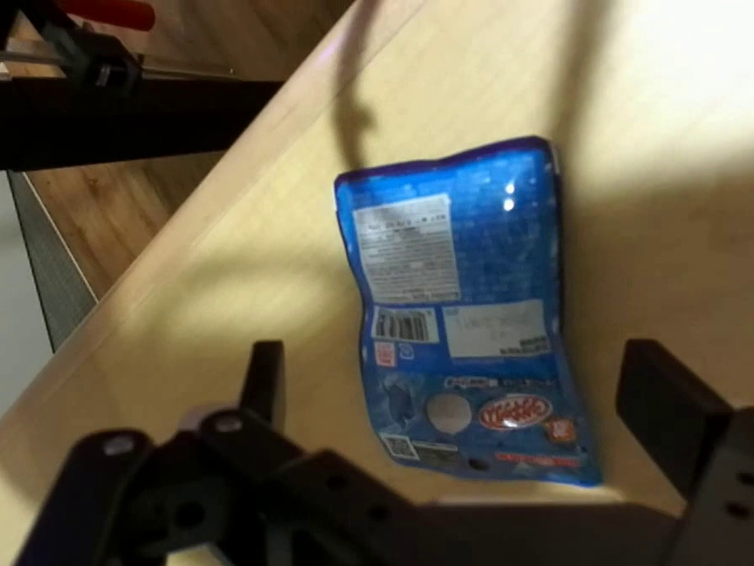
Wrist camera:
Q: How long is the blue packet in actual size? Roughly is fine.
A: 117 mm
